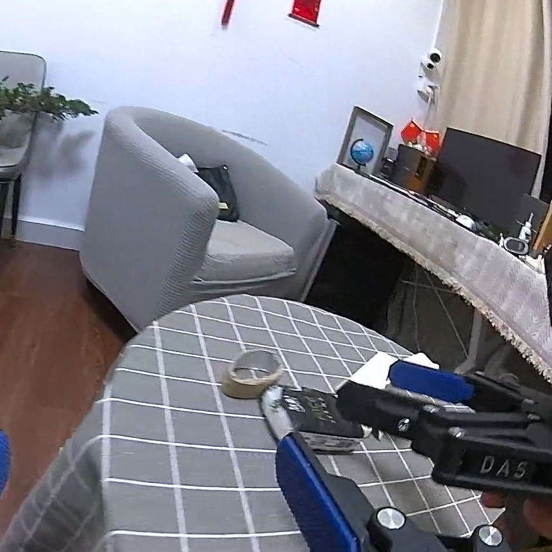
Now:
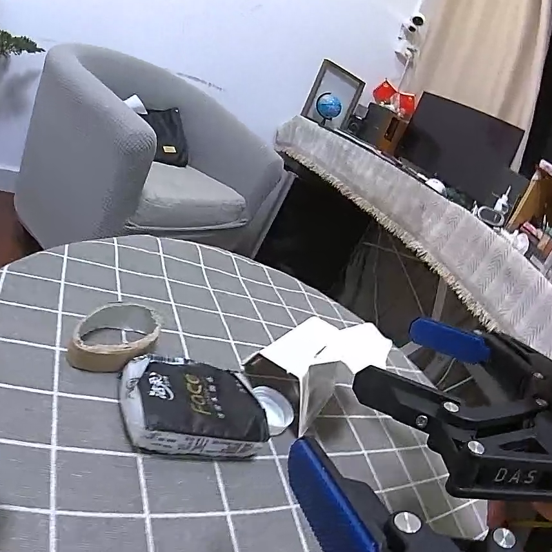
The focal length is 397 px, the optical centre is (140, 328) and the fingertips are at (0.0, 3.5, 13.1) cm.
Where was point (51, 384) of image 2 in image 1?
[217, 408]
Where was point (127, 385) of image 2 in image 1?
[271, 405]
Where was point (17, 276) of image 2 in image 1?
[167, 331]
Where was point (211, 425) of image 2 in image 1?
[329, 428]
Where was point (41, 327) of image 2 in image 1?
[197, 368]
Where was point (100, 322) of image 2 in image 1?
[239, 363]
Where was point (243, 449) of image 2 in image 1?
[348, 444]
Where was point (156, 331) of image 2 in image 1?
[280, 368]
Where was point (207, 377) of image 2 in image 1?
[319, 398]
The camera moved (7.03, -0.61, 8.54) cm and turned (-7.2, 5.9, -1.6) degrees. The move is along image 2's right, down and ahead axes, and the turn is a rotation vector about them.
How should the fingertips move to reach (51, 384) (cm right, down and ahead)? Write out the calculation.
In image 1: (217, 408)
Lens distortion: small
Without the rotation = (217, 408) rotated by (7.2, -5.9, 1.6) degrees = (173, 358)
Parallax in x = 173 − 51 = 122 px
Pixels from centre = 173 − 140 = 33 px
Depth = (focal length × move right − pixels from centre × move ahead) ÷ parallax = (397 × 7.03 − 33 × 8.54) ÷ 122 = (2790.91 − 281.82) ÷ 122 = 2509.09 ÷ 122 = 20.6 cm
Right of the camera = (x − centre x) × depth ÷ focal length = (51 − 140) × 20.6 ÷ 397 = -4.6 cm
Down from the camera = (y − centre y) × depth ÷ focal length = (384 − 328) × 20.6 ÷ 397 = 2.9 cm
Offset = (right, down, depth) − fingertips = (-4.6, 2.9, 20.6) − (0.0, 3.5, 13.1) = (-4.6, -0.6, 7.5) cm
Between the fingers? no
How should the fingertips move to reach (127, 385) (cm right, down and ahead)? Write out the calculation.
In image 1: (271, 405)
Lens distortion: too large to triangulate
Depth by eye ≈ 19.6 cm
Right of the camera = (x − centre x) × depth ÷ focal length = (127 − 140) × 19.6 ÷ 397 = -0.6 cm
Down from the camera = (y − centre y) × depth ÷ focal length = (385 − 328) × 19.6 ÷ 397 = 2.8 cm
Offset = (right, down, depth) − fingertips = (-0.6, 2.8, 19.6) − (0.0, 3.5, 13.1) = (-0.6, -0.7, 6.5) cm
Between the fingers? no
